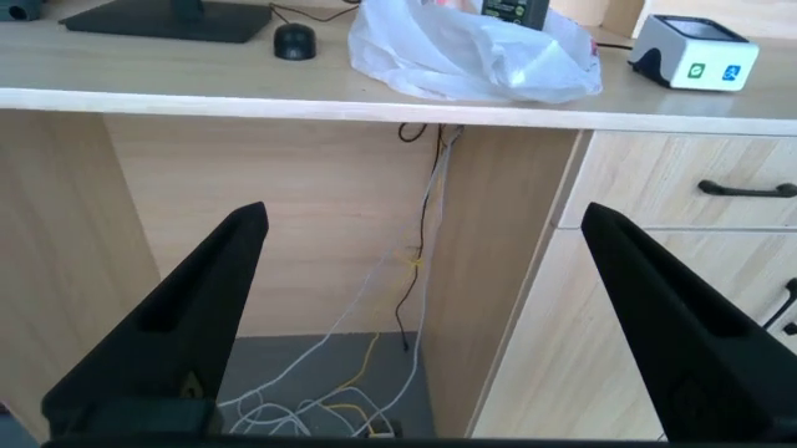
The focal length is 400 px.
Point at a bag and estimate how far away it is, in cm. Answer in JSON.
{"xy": [443, 54], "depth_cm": 36.8}
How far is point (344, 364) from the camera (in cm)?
113.6
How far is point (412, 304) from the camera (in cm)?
116.3
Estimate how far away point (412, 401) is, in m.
1.078
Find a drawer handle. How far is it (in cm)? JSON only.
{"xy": [710, 187], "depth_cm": 46.3}
